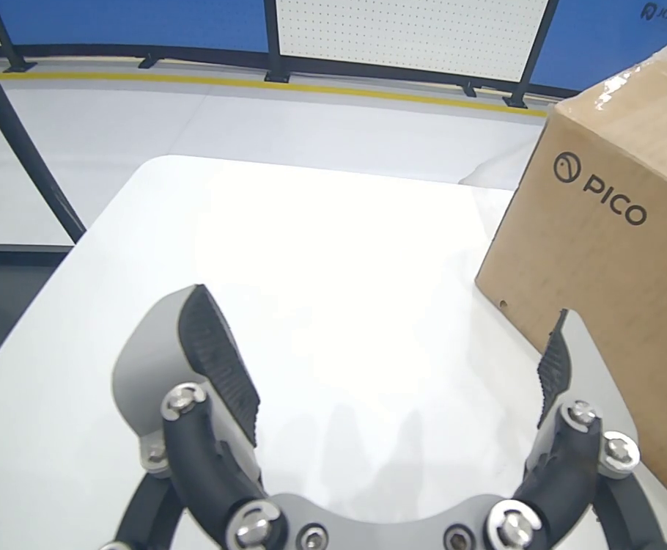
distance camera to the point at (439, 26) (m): 1.93
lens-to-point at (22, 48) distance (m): 2.11
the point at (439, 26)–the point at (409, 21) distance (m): 0.17
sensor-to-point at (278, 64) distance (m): 2.12
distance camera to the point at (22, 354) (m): 0.27
